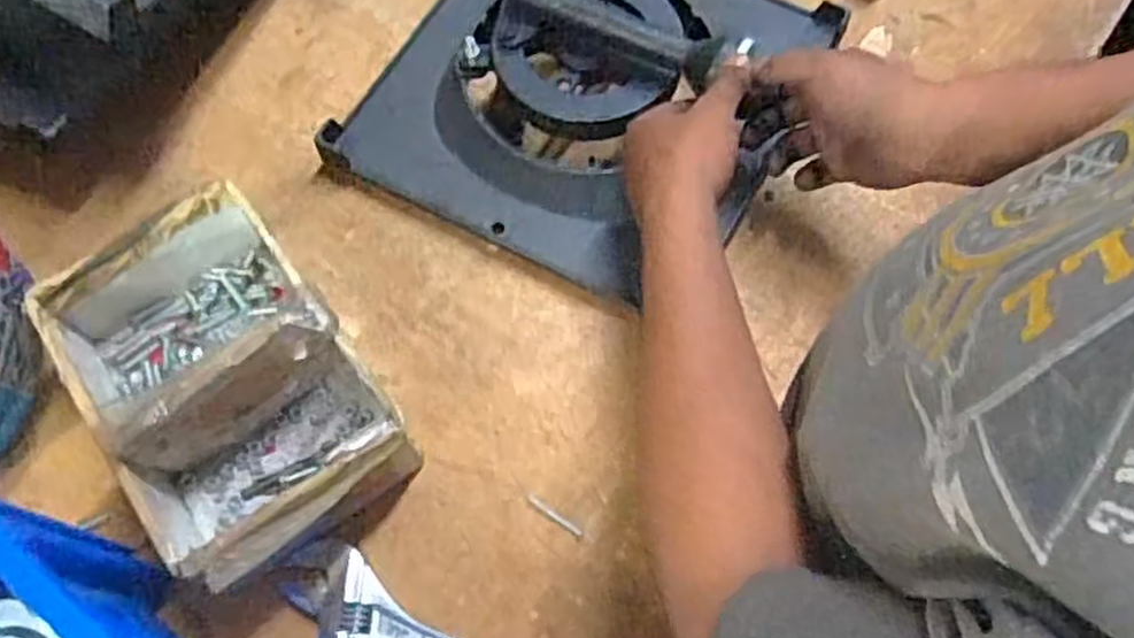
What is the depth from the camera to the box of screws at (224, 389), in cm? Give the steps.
Edge pixels: (122, 234), (311, 544)
Physical span parallel to the image plane ≈ 23.0 cm
Span in pixels = √((311 - 122)² + (544 - 234)²) = 363 px
Focal length ≈ 860 px
Distance = focal length · physical span / span in pixels = 860 · 23.0 / 363 = 54.5 cm
